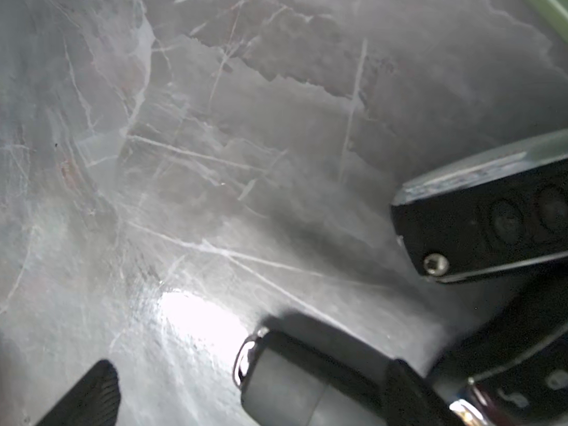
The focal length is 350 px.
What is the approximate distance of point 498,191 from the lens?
110mm

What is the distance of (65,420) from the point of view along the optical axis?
68 millimetres

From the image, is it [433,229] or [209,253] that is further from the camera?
[209,253]

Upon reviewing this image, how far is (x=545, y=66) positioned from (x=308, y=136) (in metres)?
0.08

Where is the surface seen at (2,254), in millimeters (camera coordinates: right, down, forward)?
(-161, 22, 182)

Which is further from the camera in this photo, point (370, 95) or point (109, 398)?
point (370, 95)

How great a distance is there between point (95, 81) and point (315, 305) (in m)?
0.14

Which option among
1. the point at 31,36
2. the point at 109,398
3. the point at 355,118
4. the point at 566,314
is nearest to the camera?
the point at 109,398

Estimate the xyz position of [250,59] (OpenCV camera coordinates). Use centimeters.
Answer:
(-1.4, -6.0, 14.0)

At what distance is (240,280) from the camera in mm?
150

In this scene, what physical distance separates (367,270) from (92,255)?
0.428 ft

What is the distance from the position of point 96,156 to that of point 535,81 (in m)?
0.18

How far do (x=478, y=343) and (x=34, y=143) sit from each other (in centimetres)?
21.4

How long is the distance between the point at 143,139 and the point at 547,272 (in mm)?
158

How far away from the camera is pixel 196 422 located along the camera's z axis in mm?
161

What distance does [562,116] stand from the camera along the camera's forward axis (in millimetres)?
121

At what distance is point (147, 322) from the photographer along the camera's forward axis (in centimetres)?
16.2

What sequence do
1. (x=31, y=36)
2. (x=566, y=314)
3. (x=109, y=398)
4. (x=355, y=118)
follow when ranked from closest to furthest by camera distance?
(x=109, y=398) → (x=566, y=314) → (x=355, y=118) → (x=31, y=36)

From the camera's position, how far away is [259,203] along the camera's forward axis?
145mm

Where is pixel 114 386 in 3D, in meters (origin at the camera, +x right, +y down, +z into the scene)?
(-0.047, 0.044, 0.093)

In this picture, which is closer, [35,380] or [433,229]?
[433,229]

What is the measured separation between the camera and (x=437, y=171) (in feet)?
0.41

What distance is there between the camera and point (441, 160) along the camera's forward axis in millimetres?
129
